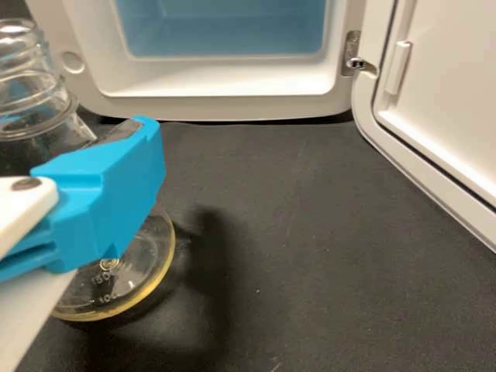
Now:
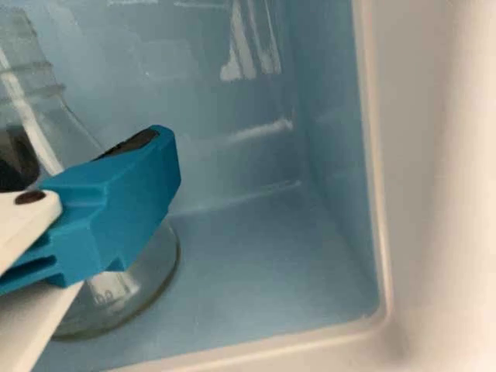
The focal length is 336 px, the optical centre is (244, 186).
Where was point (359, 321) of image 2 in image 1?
[314, 55]
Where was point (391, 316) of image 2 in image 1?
[325, 48]
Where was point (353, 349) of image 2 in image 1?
[309, 61]
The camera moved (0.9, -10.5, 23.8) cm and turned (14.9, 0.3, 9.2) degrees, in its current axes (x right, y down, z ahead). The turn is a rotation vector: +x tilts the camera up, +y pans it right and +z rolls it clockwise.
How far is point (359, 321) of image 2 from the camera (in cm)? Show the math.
In image 1: (314, 55)
Lens distortion: small
With the camera's turn undone = (314, 55) rotated by (-14.9, -0.3, -9.2) degrees = (294, 140)
Disparity in y = 140 − 321 = -181 px
Pixels from centre = 140 − 186 = -46 px
Depth = (focal length × move down − pixels from centre × move ahead) ÷ disparity = (336 × (-10.5) − (-46) × 23.8) ÷ (-181) = (-3528 − (-1094.8)) ÷ (-181) = -2433.2 ÷ (-181) = 13.4 cm
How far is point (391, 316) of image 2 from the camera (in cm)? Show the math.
In image 1: (325, 48)
Lens distortion: small
With the camera's turn undone = (325, 48) rotated by (-14.9, -0.3, -9.2) degrees = (303, 132)
Disparity in y = 132 − 316 = -184 px
Pixels from centre = 132 − 186 = -54 px
Depth = (focal length × move down − pixels from centre × move ahead) ÷ disparity = (336 × (-10.5) − (-54) × 23.8) ÷ (-184) = (-3528 − (-1285.2)) ÷ (-184) = -2242.8 ÷ (-184) = 12.2 cm
